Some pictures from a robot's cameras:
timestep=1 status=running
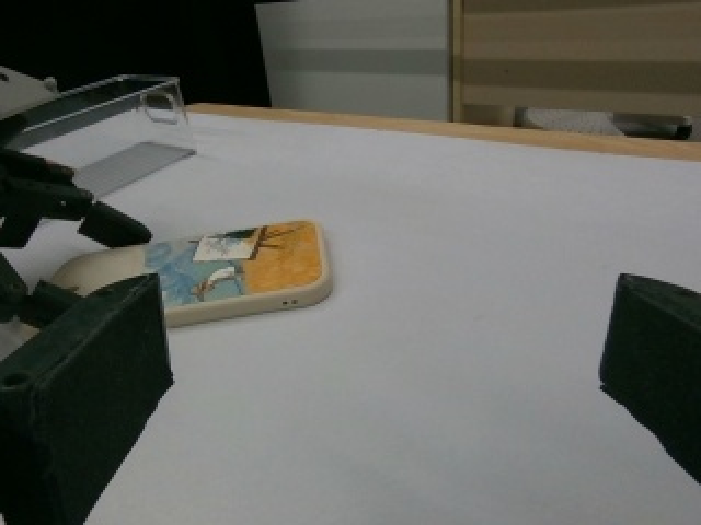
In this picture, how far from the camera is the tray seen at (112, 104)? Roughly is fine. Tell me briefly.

About 41 centimetres from the camera.

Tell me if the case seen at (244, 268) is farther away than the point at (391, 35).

No

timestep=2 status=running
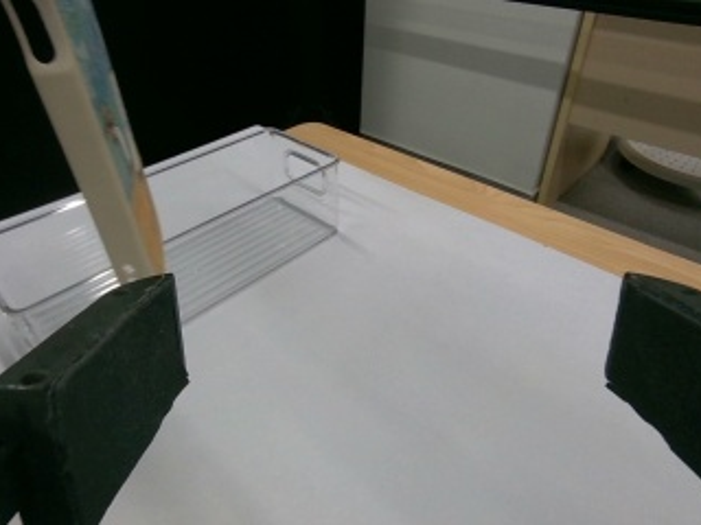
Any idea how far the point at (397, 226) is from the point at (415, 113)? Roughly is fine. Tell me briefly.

Best guess: 138 centimetres.

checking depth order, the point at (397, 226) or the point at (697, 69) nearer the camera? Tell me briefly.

It looks like the point at (397, 226) is nearer.

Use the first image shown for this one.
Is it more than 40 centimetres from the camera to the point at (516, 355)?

No

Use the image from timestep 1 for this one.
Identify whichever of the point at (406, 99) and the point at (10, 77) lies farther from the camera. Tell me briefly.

The point at (406, 99) sits farther back.

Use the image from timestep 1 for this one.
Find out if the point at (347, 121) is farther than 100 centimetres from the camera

No

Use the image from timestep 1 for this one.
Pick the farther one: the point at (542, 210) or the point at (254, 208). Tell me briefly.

The point at (254, 208) is further away.

